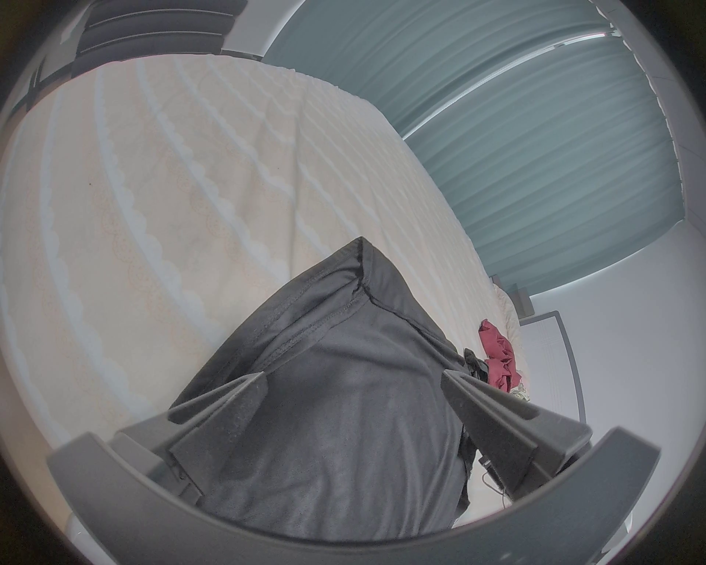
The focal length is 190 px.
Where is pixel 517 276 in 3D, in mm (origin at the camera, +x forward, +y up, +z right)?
(1441, 49, 1549)

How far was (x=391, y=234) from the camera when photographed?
357mm

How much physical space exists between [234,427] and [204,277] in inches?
4.54

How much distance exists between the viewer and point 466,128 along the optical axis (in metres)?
0.963

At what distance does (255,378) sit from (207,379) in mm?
54

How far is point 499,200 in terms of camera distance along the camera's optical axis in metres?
1.146

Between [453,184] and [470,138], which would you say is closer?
[470,138]

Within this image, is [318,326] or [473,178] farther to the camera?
[473,178]

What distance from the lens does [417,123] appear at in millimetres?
1066

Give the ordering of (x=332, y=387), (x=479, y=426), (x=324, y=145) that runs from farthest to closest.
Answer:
(x=324, y=145), (x=332, y=387), (x=479, y=426)

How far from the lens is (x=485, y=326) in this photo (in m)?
0.633

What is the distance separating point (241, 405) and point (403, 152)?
40.62 inches

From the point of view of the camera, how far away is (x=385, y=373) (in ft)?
0.707

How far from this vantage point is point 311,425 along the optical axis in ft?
0.452

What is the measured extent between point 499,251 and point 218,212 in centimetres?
186.3

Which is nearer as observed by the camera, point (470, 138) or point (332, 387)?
point (332, 387)

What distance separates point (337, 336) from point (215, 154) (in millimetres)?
245

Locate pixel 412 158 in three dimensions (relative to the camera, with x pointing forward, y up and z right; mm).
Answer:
(856, 639, 310)

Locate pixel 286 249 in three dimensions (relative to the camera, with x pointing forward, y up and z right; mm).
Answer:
(185, 32, -66)

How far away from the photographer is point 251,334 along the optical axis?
136 mm

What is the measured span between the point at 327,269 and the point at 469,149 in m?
1.505

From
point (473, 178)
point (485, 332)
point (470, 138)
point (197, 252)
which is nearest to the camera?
point (197, 252)

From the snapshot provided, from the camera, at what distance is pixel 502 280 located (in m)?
1.536
